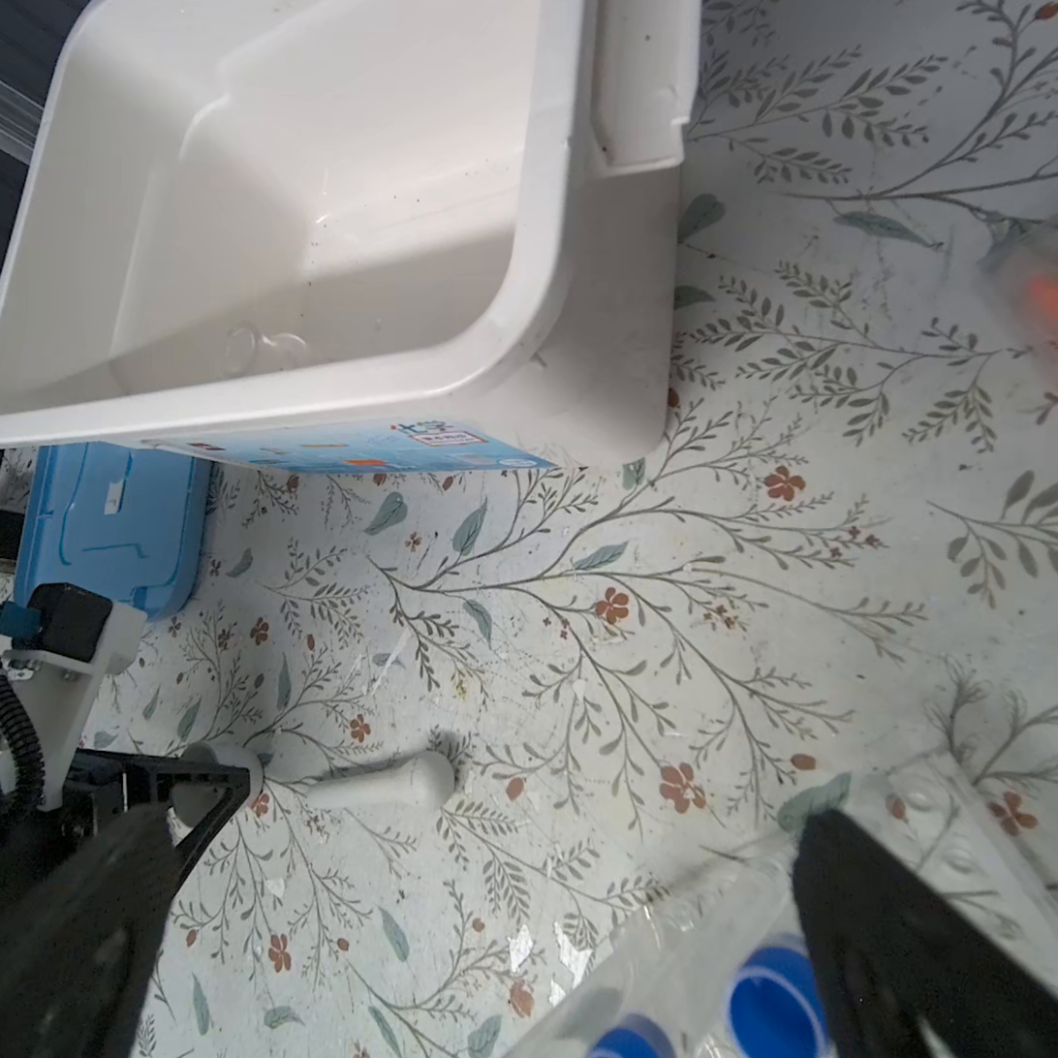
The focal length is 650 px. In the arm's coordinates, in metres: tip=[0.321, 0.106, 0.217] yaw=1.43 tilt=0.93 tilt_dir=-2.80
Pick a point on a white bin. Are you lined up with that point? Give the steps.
White bin: at (341, 261)
Spot straight below the gripper: (744, 755)
Gap right in the image ≈ -0.233 m
Gap up in the image ≈ 0.298 m
Image right, in the arm's axes = (cos(yaw), sin(yaw)) = (cos(1.43), sin(1.43)) = (0.140, 0.990)
Image up, in the arm's axes = (-sin(yaw), cos(yaw)) = (-0.990, 0.140)
Move = gap right × image right + gap up × image up = -0.233 × (0.140, 0.990) + 0.298 × (-0.990, 0.140) = (-0.328, -0.189) m
Goal = tip + move = (0.321, 0.106) + (-0.328, -0.189) = (-0.007, -0.083) m
Length of the move = √((-0.328)² + (-0.189)²) = 0.379 m
Lined up (within 0.02 m)? 0.379 ≥ 0.02, so no
